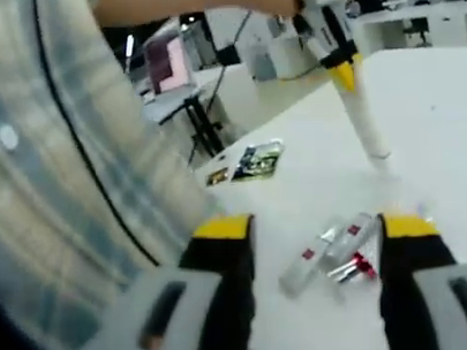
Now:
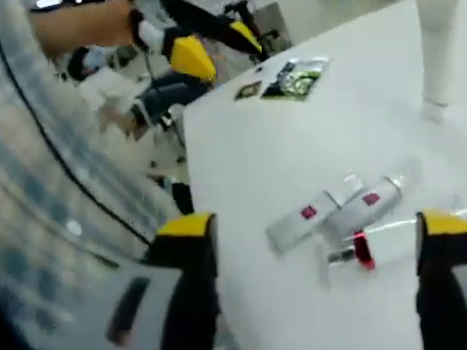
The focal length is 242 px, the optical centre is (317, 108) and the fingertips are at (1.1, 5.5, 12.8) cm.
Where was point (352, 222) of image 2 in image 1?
[344, 251]
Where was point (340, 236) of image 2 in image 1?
[340, 264]
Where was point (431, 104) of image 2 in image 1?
[375, 158]
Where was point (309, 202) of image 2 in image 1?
[306, 246]
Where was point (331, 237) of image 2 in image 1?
[331, 269]
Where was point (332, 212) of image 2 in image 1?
[326, 248]
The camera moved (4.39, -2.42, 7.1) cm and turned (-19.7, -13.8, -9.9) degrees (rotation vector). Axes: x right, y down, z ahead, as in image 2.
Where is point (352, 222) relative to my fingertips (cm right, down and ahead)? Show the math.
Same point in image 1: (344, 251)
Lens distortion: too large to triangulate
Depth by eye ≈ 22.0 cm
Right of the camera ≈ 3.4 cm
Down from the camera ≈ 11.4 cm
From the fingertips = (right, down, depth) − fingertips = (3.4, 11.4, 22.0) − (1.1, 5.5, 12.8) = (2.3, 5.9, 9.2) cm
Between the fingers? no
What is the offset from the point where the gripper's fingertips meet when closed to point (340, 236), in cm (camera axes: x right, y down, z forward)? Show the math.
Same point in image 1: (340, 264)
Lens distortion: too large to triangulate
Depth by eye ≈ 21.7 cm
Right of the camera ≈ 2.3 cm
Down from the camera ≈ 12.8 cm
From the fingertips = (right, down, depth) − fingertips = (2.3, 12.8, 21.7) − (1.1, 5.5, 12.8) = (1.2, 7.3, 8.9) cm
Between the fingers? no
